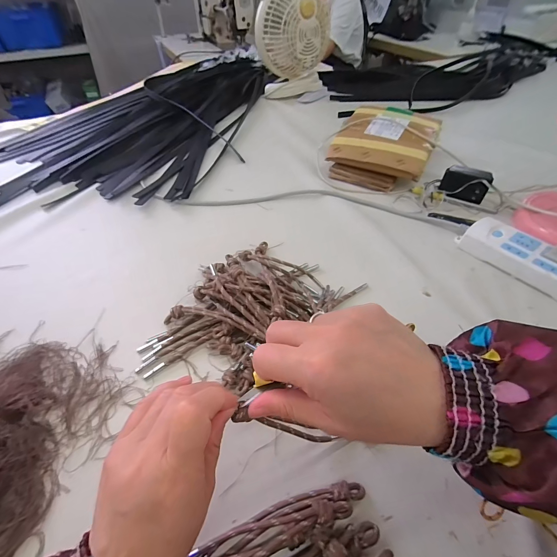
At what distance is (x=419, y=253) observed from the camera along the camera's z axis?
0.442m

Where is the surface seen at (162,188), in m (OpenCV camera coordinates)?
(-0.224, -0.174, 0.566)

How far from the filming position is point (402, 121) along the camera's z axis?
61.4cm

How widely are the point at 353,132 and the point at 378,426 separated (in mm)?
600

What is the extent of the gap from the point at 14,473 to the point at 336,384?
28.9 cm

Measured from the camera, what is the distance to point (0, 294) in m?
0.396

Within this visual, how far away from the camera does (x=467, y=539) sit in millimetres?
227

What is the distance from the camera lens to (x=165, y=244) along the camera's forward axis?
46.4 centimetres

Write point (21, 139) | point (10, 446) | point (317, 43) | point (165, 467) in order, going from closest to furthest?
point (165, 467) < point (10, 446) < point (21, 139) < point (317, 43)

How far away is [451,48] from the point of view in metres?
1.428

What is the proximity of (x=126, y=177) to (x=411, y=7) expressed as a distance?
206.0 cm

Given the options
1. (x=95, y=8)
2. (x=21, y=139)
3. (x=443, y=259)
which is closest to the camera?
(x=443, y=259)

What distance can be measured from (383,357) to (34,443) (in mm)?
311

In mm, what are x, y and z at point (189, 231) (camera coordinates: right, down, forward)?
(-149, -79, 489)

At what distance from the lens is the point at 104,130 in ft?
2.438

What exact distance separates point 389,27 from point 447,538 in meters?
2.354

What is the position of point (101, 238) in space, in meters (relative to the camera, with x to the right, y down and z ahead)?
(-0.284, -0.064, 0.470)

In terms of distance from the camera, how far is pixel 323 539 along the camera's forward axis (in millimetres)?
216

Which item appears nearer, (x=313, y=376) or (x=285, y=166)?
(x=313, y=376)

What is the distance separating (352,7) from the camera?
1324mm

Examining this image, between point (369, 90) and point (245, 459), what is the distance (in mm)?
1032

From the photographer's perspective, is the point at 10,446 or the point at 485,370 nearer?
the point at 485,370

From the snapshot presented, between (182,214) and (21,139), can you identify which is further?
(21,139)
